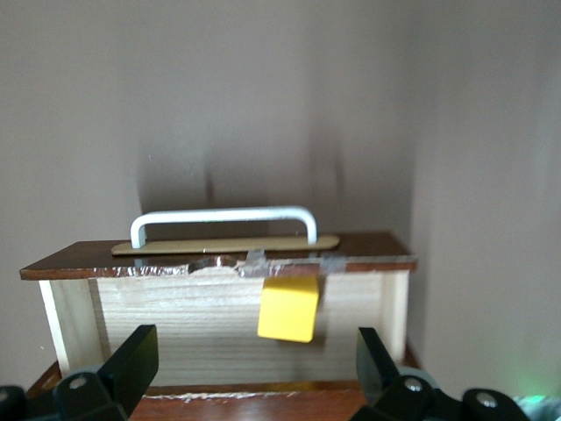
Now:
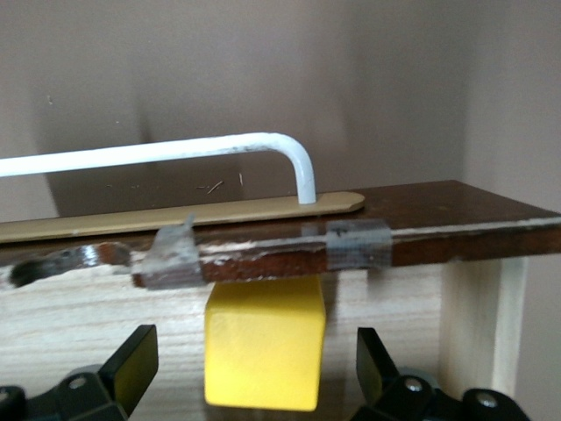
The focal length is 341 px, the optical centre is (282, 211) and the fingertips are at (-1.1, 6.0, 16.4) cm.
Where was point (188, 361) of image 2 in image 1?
[240, 322]
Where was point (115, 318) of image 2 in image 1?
[214, 295]
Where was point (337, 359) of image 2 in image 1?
[323, 324]
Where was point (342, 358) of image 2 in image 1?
[325, 324]
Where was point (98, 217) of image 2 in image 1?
[209, 242]
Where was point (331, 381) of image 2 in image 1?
[319, 337]
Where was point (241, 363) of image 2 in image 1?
[277, 316]
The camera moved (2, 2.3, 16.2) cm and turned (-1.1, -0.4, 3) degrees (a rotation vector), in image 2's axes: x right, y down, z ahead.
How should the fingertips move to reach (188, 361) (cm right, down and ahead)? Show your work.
Match in image 1: (240, 322)
Lens distortion: small
Without the rotation = (240, 322) rotated by (1.1, 0.4, -3) degrees = (248, 317)
Parallax in x = 248 - 188 = 60 px
Pixels from centre = 248 - 282 = -34 px
Depth = (focal length * move right - pixels from centre * move ahead) / parallax = (341 * 2 - (-34) * 16.2) / 60 = (682 - (-550.8)) / 60 = 1232.8 / 60 = 20.5 cm
Right of the camera = (x - centre x) * depth / focal length = (188 - 282) * 20.5 / 341 = -5.7 cm
Down from the camera = (y - centre y) * depth / focal length = (361 - 211) * 20.5 / 341 = 9.0 cm
From the fingertips = (right, down, depth) - fingertips = (-5.7, 9.0, 20.5) - (-1.1, 6.0, 16.4) = (-4.6, 3.0, 4.1) cm
Would the fingertips close on that exact spot? no
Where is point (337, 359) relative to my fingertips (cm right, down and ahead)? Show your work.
Match in image 1: (323, 324)
Lens distortion: small
Without the rotation = (323, 324) rotated by (1.1, 0.4, -3) degrees = (331, 315)
Parallax in y = 315 - 359 = -44 px
Pixels from centre = 315 - 211 = 104 px
Depth = (focal length * move down - pixels from centre * move ahead) / parallax = (341 * 2.3 - 104 * 16.2) / (-44) = (784.3 - 1684.8) / (-44) = -900.5 / (-44) = 20.5 cm
Right of the camera = (x - centre x) * depth / focal length = (337 - 282) * 20.5 / 341 = 3.3 cm
Down from the camera = (y - centre y) * depth / focal length = (359 - 211) * 20.5 / 341 = 8.9 cm
From the fingertips = (right, down, depth) - fingertips = (3.3, 8.9, 20.5) - (-1.1, 6.0, 16.4) = (4.4, 2.9, 4.1) cm
Would the fingertips close on that exact spot? no
